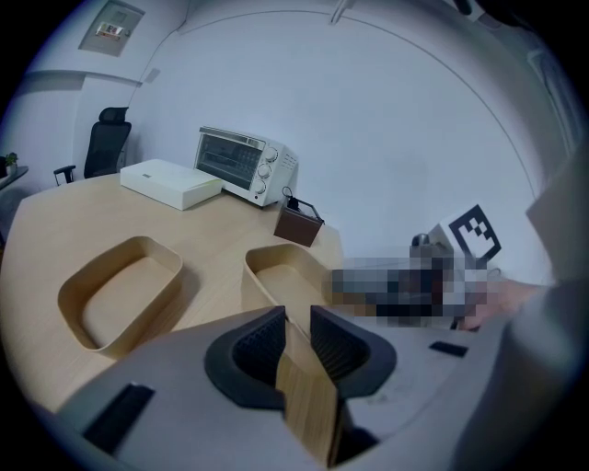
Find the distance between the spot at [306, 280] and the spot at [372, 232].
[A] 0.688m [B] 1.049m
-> [A]
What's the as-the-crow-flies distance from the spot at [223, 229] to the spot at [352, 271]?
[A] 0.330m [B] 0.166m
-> [A]
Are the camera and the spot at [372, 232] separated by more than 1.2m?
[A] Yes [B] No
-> [B]
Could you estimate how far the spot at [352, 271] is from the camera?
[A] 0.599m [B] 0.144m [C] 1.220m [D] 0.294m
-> [B]
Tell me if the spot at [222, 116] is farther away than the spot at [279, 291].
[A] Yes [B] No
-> [A]
